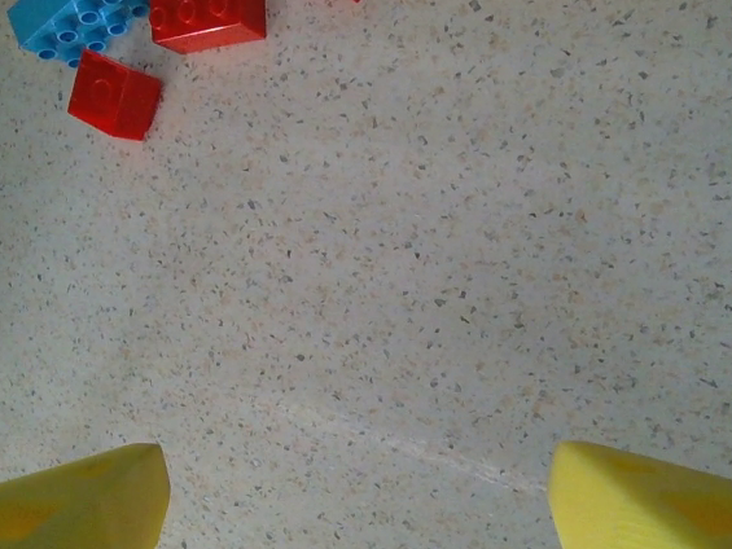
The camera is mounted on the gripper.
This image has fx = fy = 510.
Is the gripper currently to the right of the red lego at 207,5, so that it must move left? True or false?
true
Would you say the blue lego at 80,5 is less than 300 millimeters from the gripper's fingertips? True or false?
true
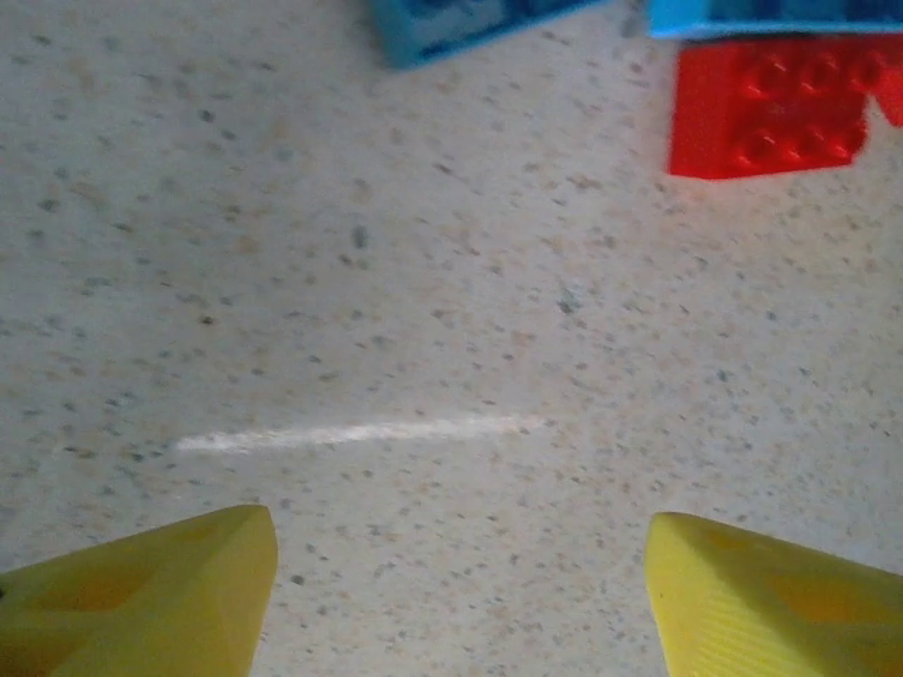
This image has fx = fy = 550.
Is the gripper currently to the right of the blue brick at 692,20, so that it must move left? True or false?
false
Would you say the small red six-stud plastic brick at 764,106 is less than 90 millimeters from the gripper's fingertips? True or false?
false
